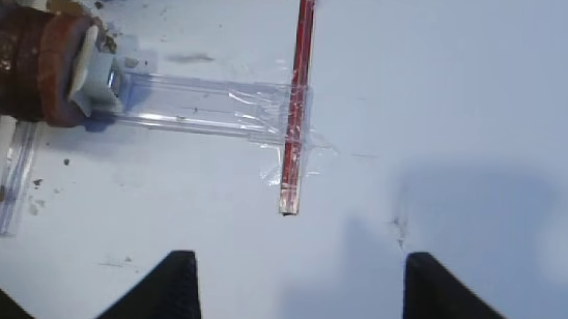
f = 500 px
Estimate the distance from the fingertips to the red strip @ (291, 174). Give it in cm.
20.1
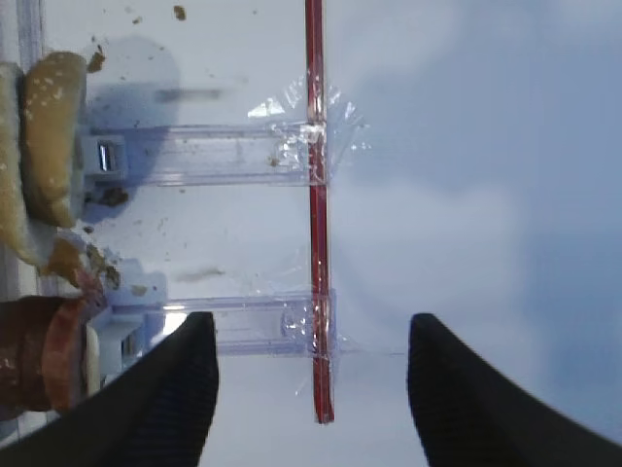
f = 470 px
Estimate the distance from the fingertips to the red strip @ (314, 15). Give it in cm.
22.3
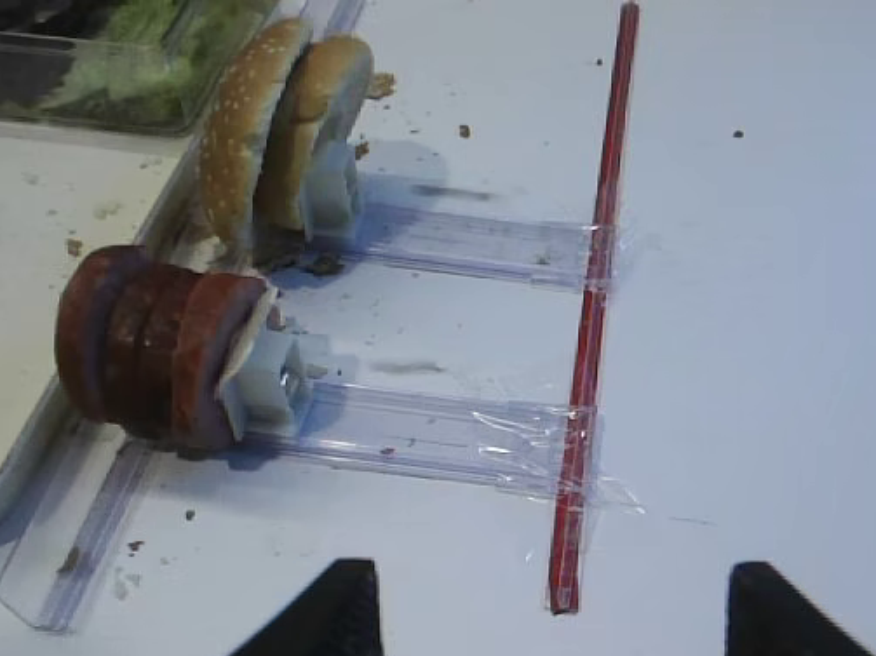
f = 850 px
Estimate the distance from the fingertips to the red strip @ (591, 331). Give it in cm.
26.3
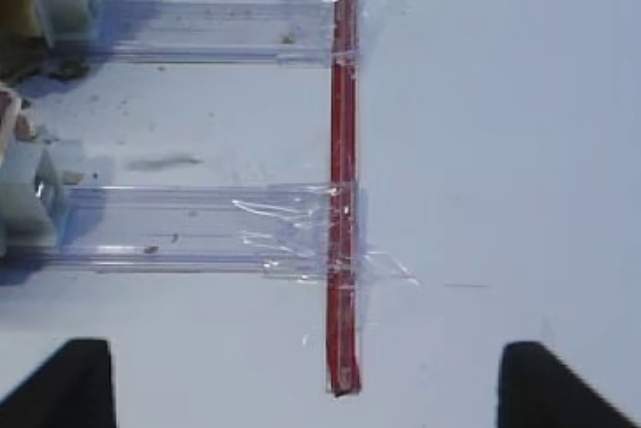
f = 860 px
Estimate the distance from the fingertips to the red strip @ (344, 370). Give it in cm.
18.5
